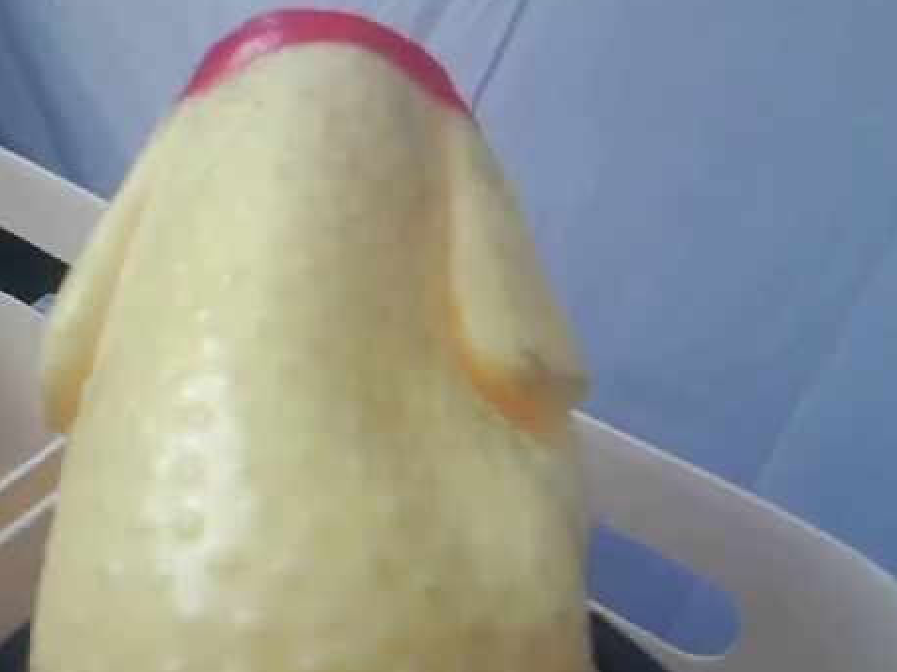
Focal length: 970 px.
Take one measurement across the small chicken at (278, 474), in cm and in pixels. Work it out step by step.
True span ≈ 5.6 cm
Endpoints: (64, 474), (581, 474)
Span in pixels = 581 − 64 = 517 px
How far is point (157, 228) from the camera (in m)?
0.105
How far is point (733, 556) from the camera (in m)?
0.225
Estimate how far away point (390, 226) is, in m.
0.104
